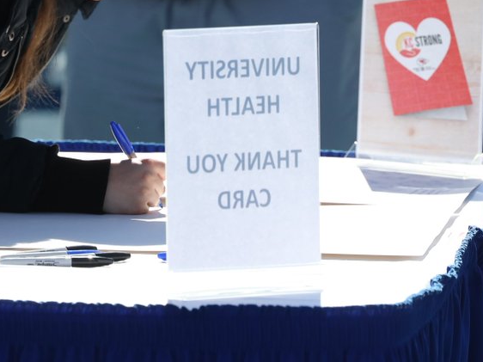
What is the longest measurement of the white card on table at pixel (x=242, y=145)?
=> 0.26m
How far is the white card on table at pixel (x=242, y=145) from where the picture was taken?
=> 2.26m
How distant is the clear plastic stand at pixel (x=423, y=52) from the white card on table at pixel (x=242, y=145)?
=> 0.69m
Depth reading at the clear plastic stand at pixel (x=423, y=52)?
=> 2.87m
